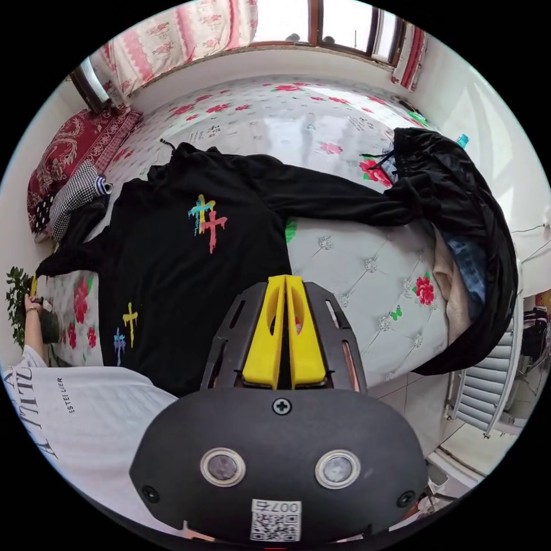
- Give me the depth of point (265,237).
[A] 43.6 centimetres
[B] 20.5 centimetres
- A
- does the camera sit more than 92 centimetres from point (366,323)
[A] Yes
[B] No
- B
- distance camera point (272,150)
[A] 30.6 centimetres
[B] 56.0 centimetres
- B
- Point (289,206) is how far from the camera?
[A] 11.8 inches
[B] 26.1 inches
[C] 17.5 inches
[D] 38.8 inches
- C
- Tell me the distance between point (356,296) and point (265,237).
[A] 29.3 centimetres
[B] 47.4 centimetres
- A
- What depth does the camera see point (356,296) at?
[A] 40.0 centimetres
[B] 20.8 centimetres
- A
